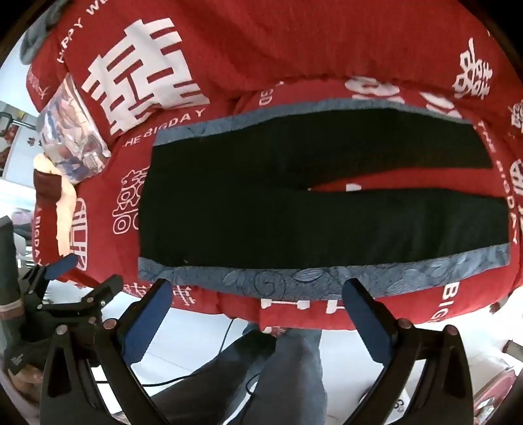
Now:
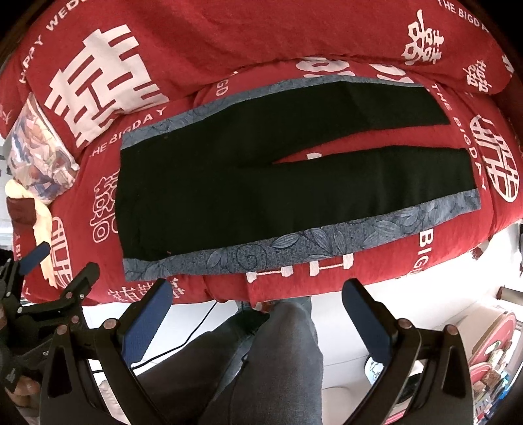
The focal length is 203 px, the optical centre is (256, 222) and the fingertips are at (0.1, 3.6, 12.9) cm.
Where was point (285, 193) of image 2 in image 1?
[316, 224]
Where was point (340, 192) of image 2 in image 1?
[374, 232]
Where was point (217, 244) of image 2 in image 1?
[236, 263]
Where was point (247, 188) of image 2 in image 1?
[278, 211]
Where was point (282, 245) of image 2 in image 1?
[304, 278]
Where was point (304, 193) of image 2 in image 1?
[337, 227]
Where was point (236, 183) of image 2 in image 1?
[266, 204]
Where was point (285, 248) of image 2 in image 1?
[307, 282]
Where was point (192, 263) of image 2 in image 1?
[208, 277]
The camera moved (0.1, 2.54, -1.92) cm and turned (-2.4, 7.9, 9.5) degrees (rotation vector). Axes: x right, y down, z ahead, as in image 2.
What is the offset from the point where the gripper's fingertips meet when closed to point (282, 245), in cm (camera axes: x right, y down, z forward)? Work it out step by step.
Match in image 1: (304, 278)
Lens distortion: too large to triangulate
Depth ~ 31.7 cm
Right of the camera = (x - centre x) * depth / focal length = (282 - 256) * 31.7 / 203 = 4.1 cm
Down from the camera = (y - centre y) * depth / focal length = (245 - 222) * 31.7 / 203 = 3.6 cm
From the fingertips = (right, down, depth) - fingertips = (4.1, 3.6, 31.7) - (0.1, 3.6, 12.9) = (4.0, 0.0, 18.8) cm
Is that point where the fingertips would close? no
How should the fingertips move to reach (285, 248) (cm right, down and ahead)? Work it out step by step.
Match in image 1: (307, 282)
Lens distortion: too large to triangulate
Depth ~ 31.7 cm
Right of the camera = (x - centre x) * depth / focal length = (285 - 256) * 31.7 / 203 = 4.5 cm
Down from the camera = (y - centre y) * depth / focal length = (248 - 222) * 31.7 / 203 = 4.1 cm
From the fingertips = (right, down, depth) - fingertips = (4.5, 4.1, 31.7) - (0.1, 3.6, 12.9) = (4.4, 0.5, 18.8) cm
Is that point where the fingertips would close? no
